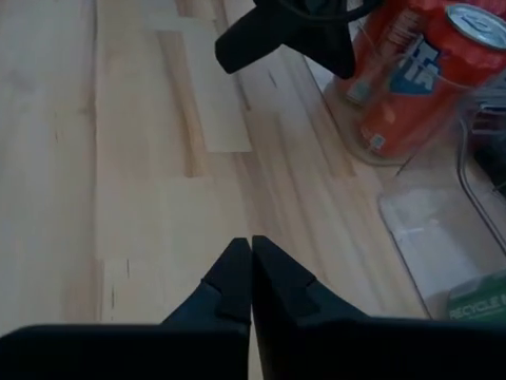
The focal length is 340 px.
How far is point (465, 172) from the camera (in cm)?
34.6
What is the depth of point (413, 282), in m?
0.27
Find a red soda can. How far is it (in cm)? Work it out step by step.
Position in the image: (463, 49)
Endpoints: (409, 53), (455, 103)
Apparent size = sqrt((455 - 409)**2 + (103 - 53)**2) = 68 px
Physical size ~ 5.4 cm
Distance = focal length * physical size / apparent size = 340 * 5.4 / 68 = 27.0 cm
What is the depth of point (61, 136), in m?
0.28
